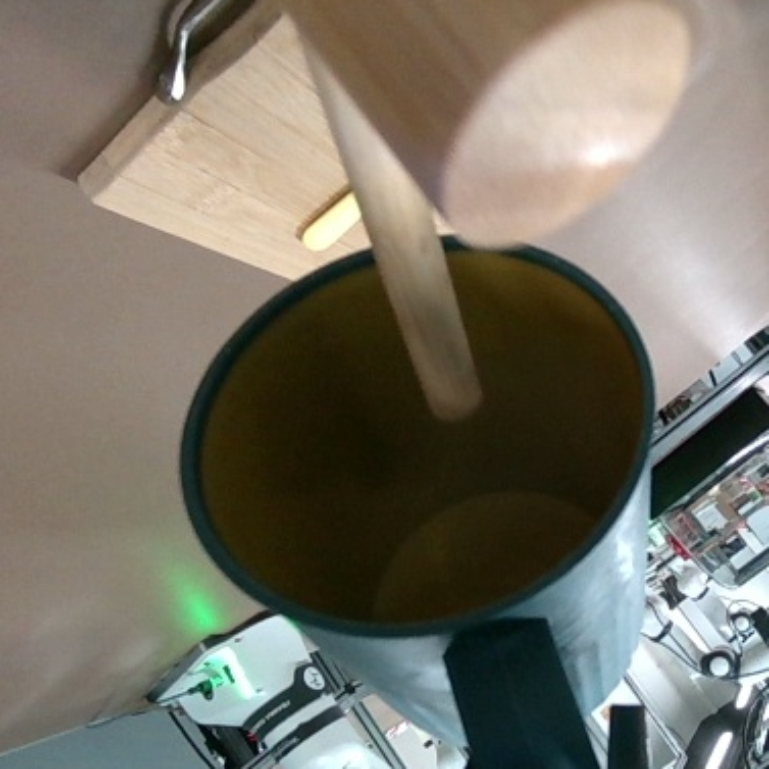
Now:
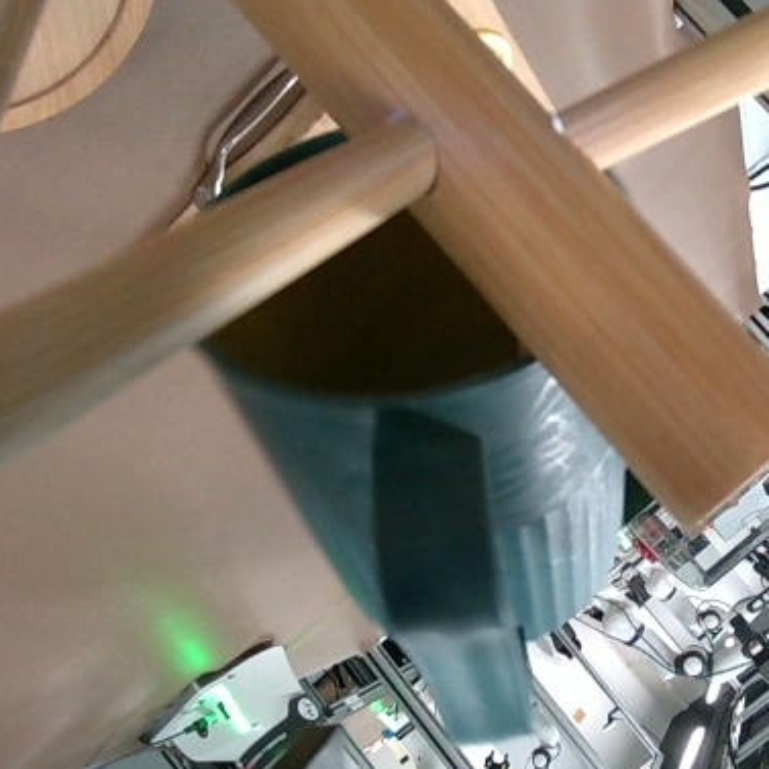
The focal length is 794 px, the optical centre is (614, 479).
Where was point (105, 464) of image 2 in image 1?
[81, 392]
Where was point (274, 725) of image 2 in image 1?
[278, 692]
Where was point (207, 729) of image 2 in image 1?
[211, 691]
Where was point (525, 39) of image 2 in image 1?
out of view
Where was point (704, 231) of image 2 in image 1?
[743, 202]
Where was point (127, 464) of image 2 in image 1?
[107, 395]
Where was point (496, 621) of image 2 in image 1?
moved
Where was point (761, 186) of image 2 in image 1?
out of view
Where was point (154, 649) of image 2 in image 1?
[154, 603]
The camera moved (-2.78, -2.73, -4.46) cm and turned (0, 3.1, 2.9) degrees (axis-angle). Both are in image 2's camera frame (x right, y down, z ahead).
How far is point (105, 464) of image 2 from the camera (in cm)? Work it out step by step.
Match in image 1: (81, 392)
Lens distortion: small
Corrected for the turn = (81, 392) rotated by (0, -3.1, -2.9) degrees = (12, 418)
Disparity in x = 12 - 105 = -93 px
Pixels from centre = 12 - 614 = -602 px
Depth = (focal length · move right - pixels from centre · move ahead) / disparity = (794 · (-2.78) - (-602) · (-4.46)) / (-93) = (-2207.32 - 2684.92) / (-93) = -4892.24 / (-93) = 52.6 cm
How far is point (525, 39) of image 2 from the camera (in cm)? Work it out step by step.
Match in image 1: out of view, so can't triangulate
Depth ≈ 46.8 cm
